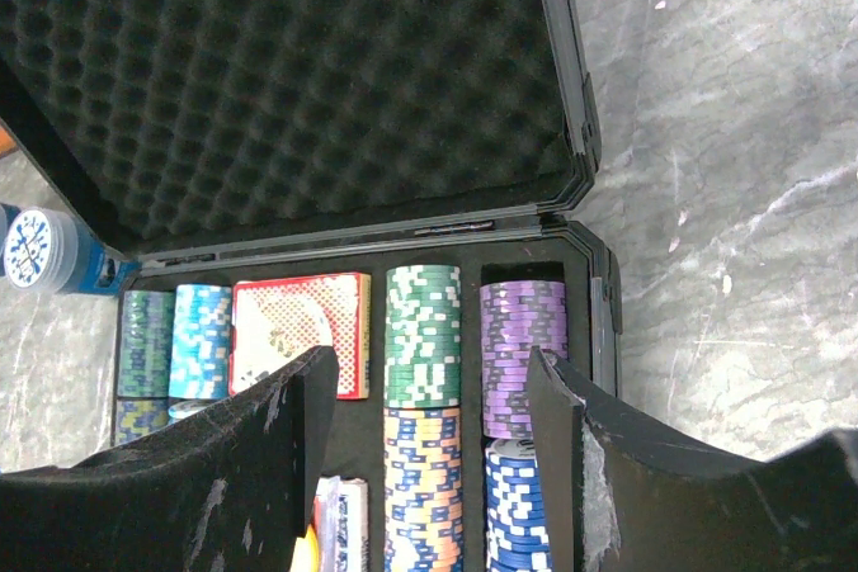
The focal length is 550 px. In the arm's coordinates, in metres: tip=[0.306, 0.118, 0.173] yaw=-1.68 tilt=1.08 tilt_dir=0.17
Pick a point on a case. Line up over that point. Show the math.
Case: at (314, 131)
Where the gripper would land: (583, 363)
Offset right in the image ≈ -0.116 m
Offset up in the image ≈ 0.119 m
Image right, in the arm's axes = (cos(yaw), sin(yaw)) = (cos(-1.68), sin(-1.68)) = (-0.109, -0.994)
Image up, in the arm's axes = (-sin(yaw), cos(yaw)) = (0.994, -0.109)
Move = offset right * image right + offset up * image up = -0.116 * (-0.109, -0.994) + 0.119 * (0.994, -0.109) = (0.131, 0.102) m
Target = tip + move = (0.306, 0.118) + (0.131, 0.102) = (0.437, 0.220) m
Distance to move = sqrt(0.131^2 + 0.102^2) = 0.166 m
Lined up before moving (within 0.02 m)? 0.166 >= 0.02, so no
